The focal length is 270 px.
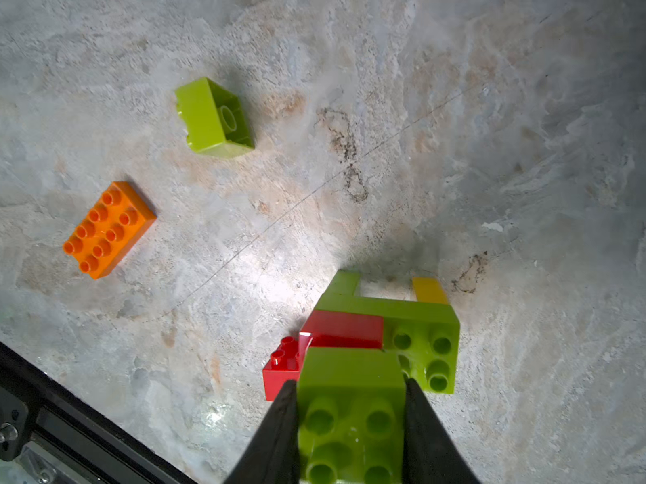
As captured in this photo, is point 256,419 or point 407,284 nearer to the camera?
point 407,284

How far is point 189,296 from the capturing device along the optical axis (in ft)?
0.66

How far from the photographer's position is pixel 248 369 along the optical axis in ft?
0.67

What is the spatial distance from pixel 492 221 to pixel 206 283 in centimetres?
18.9

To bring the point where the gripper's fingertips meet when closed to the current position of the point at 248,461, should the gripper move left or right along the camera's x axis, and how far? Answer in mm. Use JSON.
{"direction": "left", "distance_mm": 26}

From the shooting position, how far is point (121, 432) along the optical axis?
24.5cm

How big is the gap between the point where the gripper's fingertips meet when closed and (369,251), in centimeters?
9.0

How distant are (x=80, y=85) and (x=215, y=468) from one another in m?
0.28

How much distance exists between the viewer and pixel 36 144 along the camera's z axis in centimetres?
20.6

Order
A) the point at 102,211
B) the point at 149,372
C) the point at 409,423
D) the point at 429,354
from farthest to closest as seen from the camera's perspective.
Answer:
the point at 149,372 → the point at 102,211 → the point at 429,354 → the point at 409,423

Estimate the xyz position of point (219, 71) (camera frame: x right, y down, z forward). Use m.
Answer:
(-0.061, -0.095, 0.167)

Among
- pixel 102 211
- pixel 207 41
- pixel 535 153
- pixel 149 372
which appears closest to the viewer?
pixel 535 153

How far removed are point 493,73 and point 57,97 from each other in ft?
0.88

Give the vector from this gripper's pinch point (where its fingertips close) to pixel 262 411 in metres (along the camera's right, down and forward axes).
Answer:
(-0.053, 0.069, 0.115)

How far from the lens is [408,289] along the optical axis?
0.17 meters

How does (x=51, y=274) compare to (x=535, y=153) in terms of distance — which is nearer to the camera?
(x=535, y=153)

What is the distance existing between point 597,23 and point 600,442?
234 mm

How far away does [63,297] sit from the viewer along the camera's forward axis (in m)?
0.23

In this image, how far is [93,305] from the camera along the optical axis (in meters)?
0.23

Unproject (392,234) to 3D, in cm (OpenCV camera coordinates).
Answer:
(4.4, -0.5, 16.5)

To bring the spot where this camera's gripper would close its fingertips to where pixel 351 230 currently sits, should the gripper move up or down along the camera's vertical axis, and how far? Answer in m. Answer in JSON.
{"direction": "up", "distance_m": 0.056}

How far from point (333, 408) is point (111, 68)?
8.76 inches

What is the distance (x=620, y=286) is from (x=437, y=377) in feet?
0.43

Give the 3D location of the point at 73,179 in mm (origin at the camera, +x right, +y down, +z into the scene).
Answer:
(-174, -41, 207)

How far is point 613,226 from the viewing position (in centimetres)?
14.0

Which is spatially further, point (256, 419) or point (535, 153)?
point (256, 419)

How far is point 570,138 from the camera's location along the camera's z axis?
13.7 centimetres
